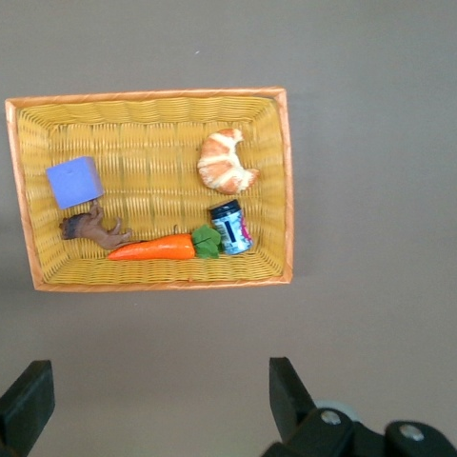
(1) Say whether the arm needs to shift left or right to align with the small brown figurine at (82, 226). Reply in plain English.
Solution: Aligning the TCP with the small brown figurine at (82, 226) requires a shift to the left.
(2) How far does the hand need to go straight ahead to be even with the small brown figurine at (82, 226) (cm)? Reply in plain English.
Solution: Projected onto the approach axis, the distance from the fingertips to the small brown figurine at (82, 226) comes to 40.7 centimetres.
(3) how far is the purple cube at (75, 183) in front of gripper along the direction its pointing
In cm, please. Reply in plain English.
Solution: The forward offset of the purple cube at (75, 183) from the gripper's fingertips along the approach axis is 37.2 centimetres.
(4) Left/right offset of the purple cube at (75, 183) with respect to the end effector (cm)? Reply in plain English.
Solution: Laterally, the purple cube at (75, 183) lies away from the gripper tips by 14.4 centimetres to the left.
